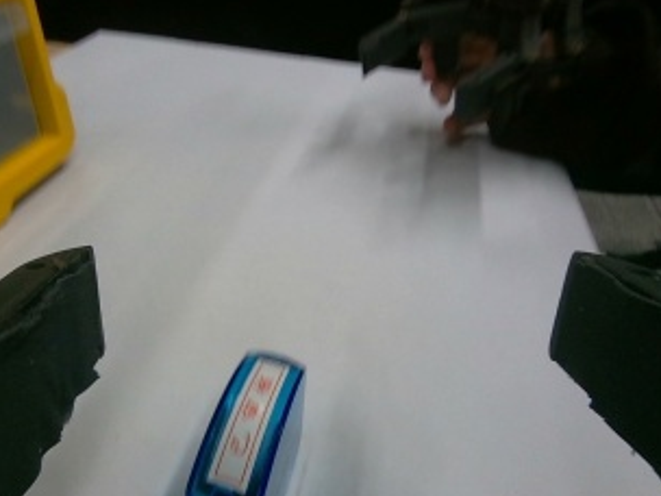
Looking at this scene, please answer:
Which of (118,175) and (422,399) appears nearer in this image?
(422,399)

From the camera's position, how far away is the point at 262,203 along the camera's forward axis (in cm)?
30.2

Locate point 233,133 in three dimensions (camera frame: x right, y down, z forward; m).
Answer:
(-0.077, -0.091, 0.371)

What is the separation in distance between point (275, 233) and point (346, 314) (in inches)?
2.85

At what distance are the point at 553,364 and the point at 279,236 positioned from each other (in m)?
0.155

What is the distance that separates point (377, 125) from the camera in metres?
0.410

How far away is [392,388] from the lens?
207 millimetres

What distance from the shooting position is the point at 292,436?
0.145 meters

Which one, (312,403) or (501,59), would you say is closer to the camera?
(312,403)

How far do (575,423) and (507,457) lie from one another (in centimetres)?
3.8

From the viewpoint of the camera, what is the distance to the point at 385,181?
1.111ft

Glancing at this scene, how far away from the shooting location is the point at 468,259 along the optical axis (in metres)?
0.282

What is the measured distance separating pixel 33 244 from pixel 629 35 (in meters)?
0.399

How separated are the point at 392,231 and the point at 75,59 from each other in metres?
0.389

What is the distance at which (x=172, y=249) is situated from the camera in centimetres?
25.8

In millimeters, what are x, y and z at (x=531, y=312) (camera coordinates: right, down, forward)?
(103, 33, 255)

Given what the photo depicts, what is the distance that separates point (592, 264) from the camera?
0.089 m

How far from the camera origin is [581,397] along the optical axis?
0.218 m

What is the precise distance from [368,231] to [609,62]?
20.6 cm

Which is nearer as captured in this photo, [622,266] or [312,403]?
[622,266]

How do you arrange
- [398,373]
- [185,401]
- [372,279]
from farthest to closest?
[372,279] → [398,373] → [185,401]

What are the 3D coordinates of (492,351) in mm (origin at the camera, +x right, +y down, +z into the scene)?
(76, 49, 231)

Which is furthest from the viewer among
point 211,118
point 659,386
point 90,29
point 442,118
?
point 90,29
